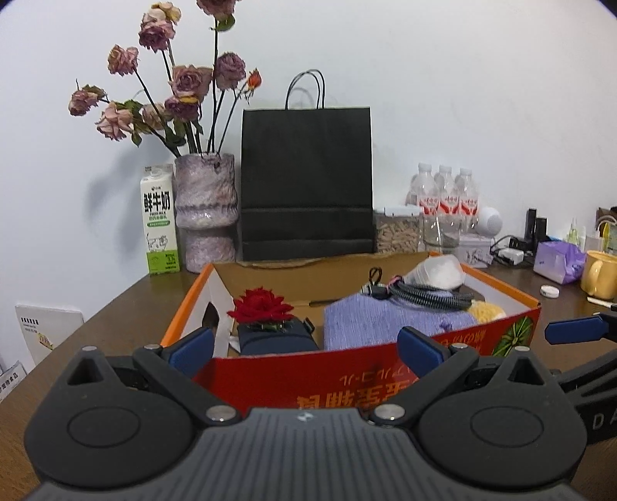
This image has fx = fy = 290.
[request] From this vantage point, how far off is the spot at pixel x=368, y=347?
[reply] 6.8 inches
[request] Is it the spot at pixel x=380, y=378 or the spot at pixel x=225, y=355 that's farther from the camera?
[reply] The spot at pixel x=225, y=355
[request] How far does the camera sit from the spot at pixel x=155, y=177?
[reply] 21.0 inches
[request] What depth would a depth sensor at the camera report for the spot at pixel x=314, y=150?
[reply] 20.7 inches
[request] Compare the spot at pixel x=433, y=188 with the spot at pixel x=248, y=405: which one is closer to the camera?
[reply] The spot at pixel x=248, y=405
